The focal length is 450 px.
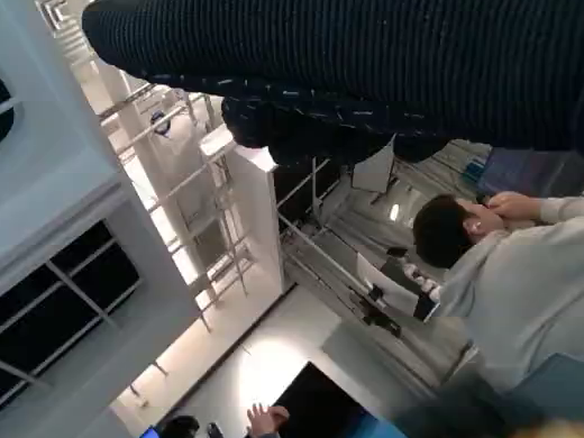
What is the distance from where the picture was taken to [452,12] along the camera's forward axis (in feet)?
0.197

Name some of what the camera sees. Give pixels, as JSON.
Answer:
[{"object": "seated person", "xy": [544, 277]}]

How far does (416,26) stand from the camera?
2.47 inches

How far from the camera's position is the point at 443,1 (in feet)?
0.197

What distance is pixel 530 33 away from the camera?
5.7 cm

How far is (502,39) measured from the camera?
0.059 metres

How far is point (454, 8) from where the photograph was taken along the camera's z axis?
60mm

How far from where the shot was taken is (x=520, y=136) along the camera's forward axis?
64mm

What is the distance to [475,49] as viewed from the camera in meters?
0.061
